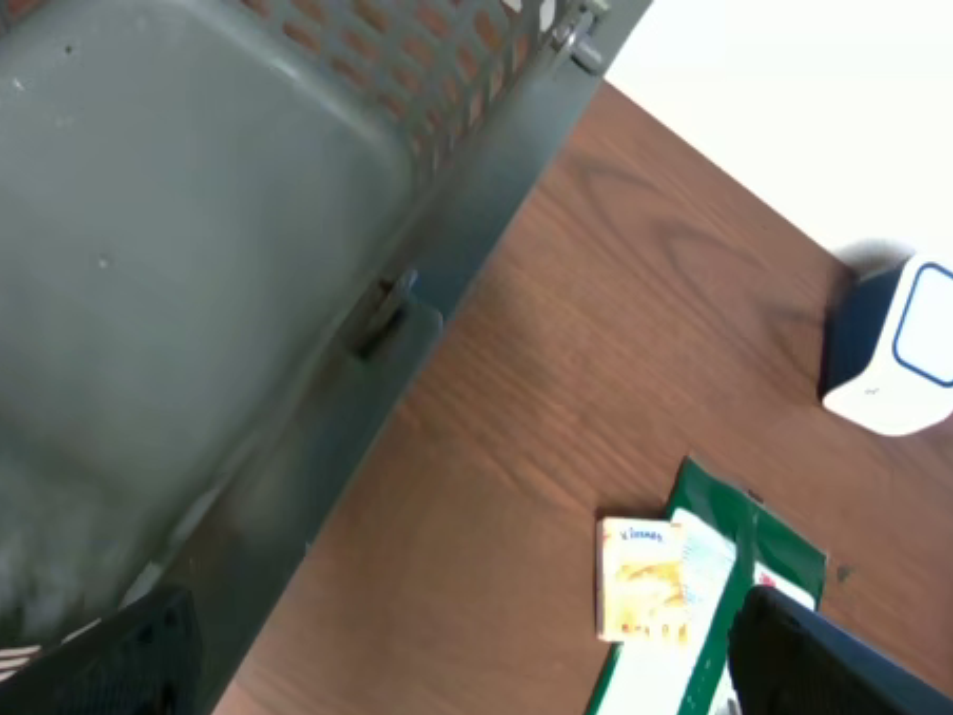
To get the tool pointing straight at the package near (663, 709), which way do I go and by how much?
126 mm right; 298 mm down.
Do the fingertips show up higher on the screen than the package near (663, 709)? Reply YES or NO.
YES.
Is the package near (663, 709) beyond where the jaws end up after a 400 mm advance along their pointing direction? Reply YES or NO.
NO.
